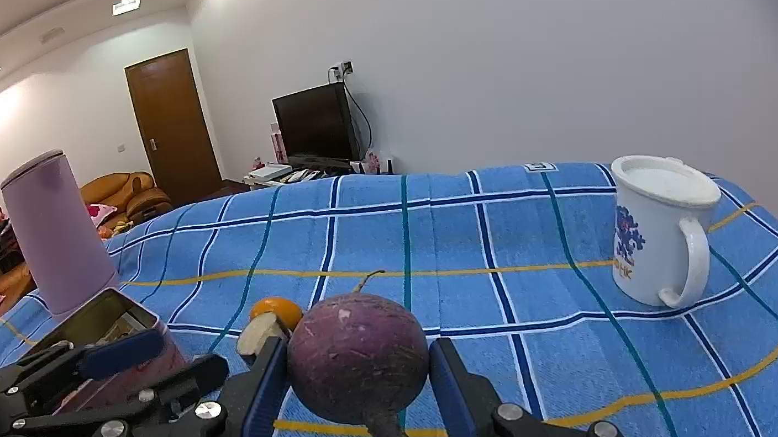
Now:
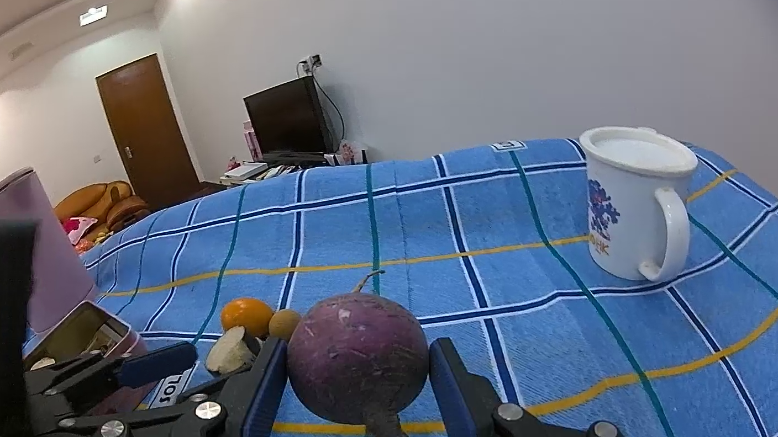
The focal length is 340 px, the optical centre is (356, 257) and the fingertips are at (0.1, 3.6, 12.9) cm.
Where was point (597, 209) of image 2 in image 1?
[624, 235]
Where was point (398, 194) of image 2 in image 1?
[431, 207]
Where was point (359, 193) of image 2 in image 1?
[393, 203]
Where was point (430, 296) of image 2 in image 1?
[459, 308]
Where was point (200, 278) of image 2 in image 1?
[229, 275]
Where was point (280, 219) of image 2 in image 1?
[313, 223]
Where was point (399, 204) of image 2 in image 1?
[433, 217]
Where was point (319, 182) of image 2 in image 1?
[353, 189]
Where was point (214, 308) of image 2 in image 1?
[242, 305]
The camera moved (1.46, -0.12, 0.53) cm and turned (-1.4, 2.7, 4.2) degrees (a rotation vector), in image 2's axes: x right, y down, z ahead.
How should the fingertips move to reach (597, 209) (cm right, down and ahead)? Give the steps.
Match in image 1: (624, 235)
Lens distortion: too large to triangulate
Depth ~ 20.2 cm
Right of the camera ~ 17.7 cm
Down from the camera ~ -3.5 cm
From the fingertips = (right, down, depth) - fingertips = (17.7, -3.5, 20.2) - (0.1, 3.6, 12.9) = (17.6, -7.1, 7.3) cm
Between the fingers? no
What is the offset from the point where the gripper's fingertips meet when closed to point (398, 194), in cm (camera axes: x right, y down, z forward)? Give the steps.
Match in image 1: (431, 207)
Lens distortion: too large to triangulate
Depth ~ 32.5 cm
Right of the camera ~ 4.1 cm
Down from the camera ~ -6.2 cm
From the fingertips = (right, down, depth) - fingertips = (4.1, -6.2, 32.5) - (0.1, 3.6, 12.9) = (4.0, -9.8, 19.6) cm
Between the fingers? no
